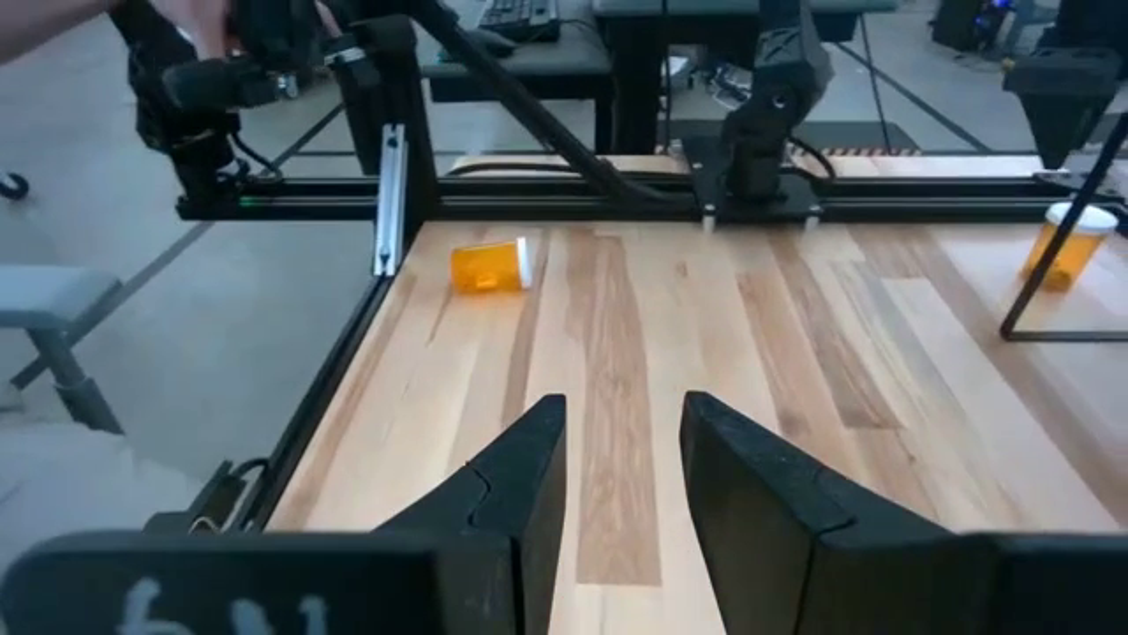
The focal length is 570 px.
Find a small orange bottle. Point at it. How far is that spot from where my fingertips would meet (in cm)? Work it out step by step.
Where the fingertips would meet: pixel (626, 417), depth ~ 10.9 cm
Small orange bottle: pixel (490, 267), depth ~ 50.9 cm
Ahead = object depth - fingertip depth = 50.9 - 10.9 = 40.0 cm
Right of the fingertips ~ -8.2 cm
Down from the fingertips ~ -6.6 cm
Straight-line distance = sqrt(ahead**2 + right**2 + down**2) = sqrt(40.0**2 + (-8.2)**2 + (-6.6)**2) = 41.4 cm
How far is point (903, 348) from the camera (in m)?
0.449
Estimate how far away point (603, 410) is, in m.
0.404
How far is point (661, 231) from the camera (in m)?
0.600
